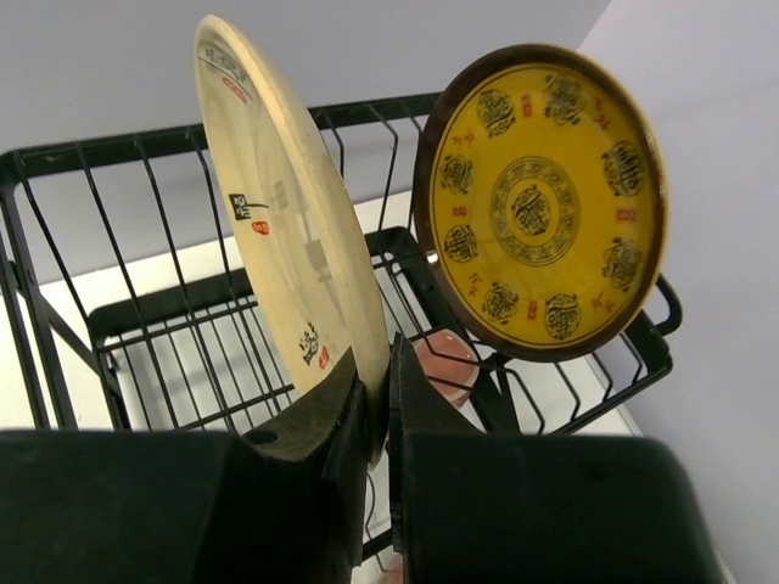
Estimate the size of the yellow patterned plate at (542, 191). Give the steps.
Real size ≈ 14.4 cm
Edge pixels: (476, 62), (606, 339)
Apparent size = √((606 − 476)² + (339 − 62)²) = 306 px
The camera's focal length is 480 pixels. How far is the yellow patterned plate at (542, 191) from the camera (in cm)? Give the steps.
Distance = focal length × real size / apparent size = 480 × 14.4 / 306 = 22.6 cm
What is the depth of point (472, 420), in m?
0.447
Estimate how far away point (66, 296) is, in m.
0.411
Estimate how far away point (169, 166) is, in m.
0.362
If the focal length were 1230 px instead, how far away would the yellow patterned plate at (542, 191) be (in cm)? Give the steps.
Distance = focal length × real size / apparent size = 1230 × 14.4 / 306 = 57.9 cm
